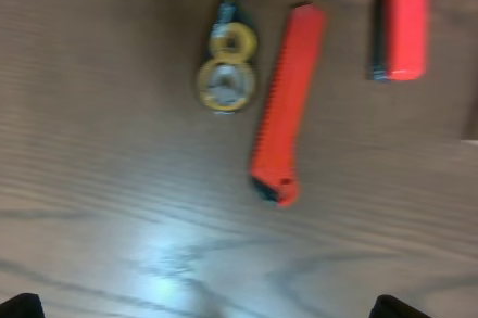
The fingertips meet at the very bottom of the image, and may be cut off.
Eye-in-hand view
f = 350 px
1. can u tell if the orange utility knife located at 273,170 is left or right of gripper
right
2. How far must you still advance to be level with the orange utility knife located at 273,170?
17.2 cm
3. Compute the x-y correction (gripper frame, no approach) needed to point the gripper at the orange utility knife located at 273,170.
right 5.4 cm, down 3.1 cm
